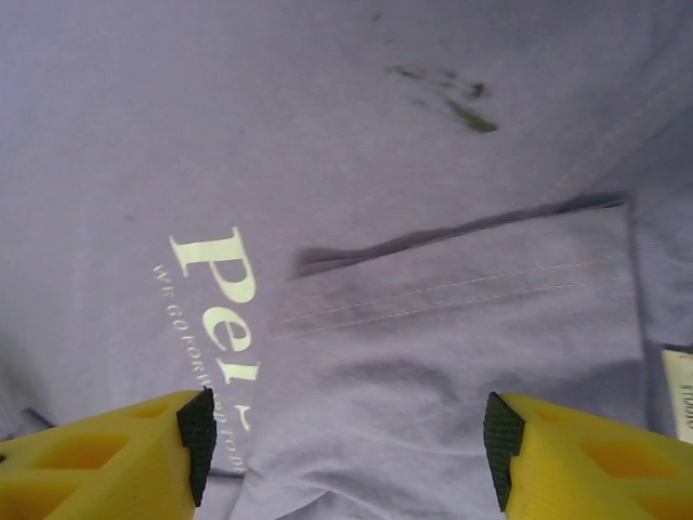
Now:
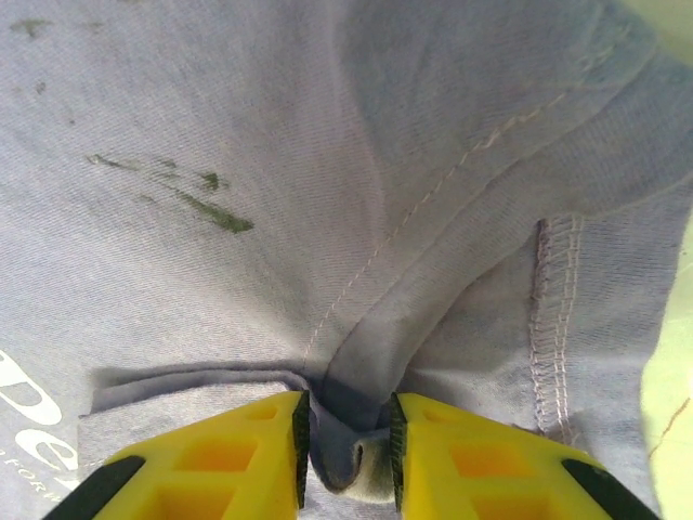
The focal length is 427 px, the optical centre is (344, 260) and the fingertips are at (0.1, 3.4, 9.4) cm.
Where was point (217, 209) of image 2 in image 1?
[472, 114]
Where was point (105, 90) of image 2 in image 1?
[427, 17]
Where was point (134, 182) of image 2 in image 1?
[415, 89]
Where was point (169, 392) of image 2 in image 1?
[366, 260]
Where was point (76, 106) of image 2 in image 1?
[397, 30]
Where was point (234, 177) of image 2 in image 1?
[497, 88]
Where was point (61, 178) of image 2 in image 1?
[361, 83]
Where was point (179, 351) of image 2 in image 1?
[386, 238]
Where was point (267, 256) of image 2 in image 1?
[501, 152]
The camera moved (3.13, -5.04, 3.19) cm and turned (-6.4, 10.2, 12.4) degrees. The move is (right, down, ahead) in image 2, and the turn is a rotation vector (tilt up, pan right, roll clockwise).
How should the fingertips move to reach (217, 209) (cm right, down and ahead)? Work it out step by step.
Match in image 1: (472, 114)
Lens distortion: small
With the camera's turn undone = (472, 114) rotated by (6.4, -10.2, -12.4) degrees = (358, 47)
Disparity in y = 47 - 209 = -162 px
Pixels from centre = 47 - 260 = -213 px
Depth = (focal length × move down - pixels from centre × move ahead) / disparity = (427 × (-5.04) - (-213) × 3.19) / (-162) = (-2152.08 - (-679.47)) / (-162) = -1472.61 / (-162) = 9.1 cm
Right of the camera = (x - centre x) × depth / focal length = (217 - 344) × 9.1 / 427 = -2.7 cm
Down from the camera = (y - centre y) × depth / focal length = (209 - 260) × 9.1 / 427 = -1.1 cm
Offset = (right, down, depth) - fingertips = (-2.7, -1.1, 9.1) - (0.1, 3.4, 9.4) = (-2.8, -4.5, -0.3) cm
Between the fingers? no
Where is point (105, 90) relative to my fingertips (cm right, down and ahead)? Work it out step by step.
Match in image 1: (427, 17)
Lens distortion: small
With the camera's turn undone = (427, 17) rotated by (6.4, -10.2, -12.4) degrees = (291, -53)
Disparity in x = 291 - 105 = 186 px
Pixels from centre = 291 - 344 = -53 px
Depth = (focal length × move right - pixels from centre × move ahead) / disparity = (427 × 3.13 - (-53) × 3.19) / 186 = (1336.51 - (-169.07)) / 186 = 1505.58 / 186 = 8.1 cm
Right of the camera = (x - centre x) × depth / focal length = (105 - 344) × 8.1 / 427 = -4.5 cm
Down from the camera = (y - centre y) × depth / focal length = (90 - 260) × 8.1 / 427 = -3.2 cm
Offset = (right, down, depth) - fingertips = (-4.5, -3.2, 8.1) - (0.1, 3.4, 9.4) = (-4.6, -6.6, -1.3) cm
Between the fingers? no
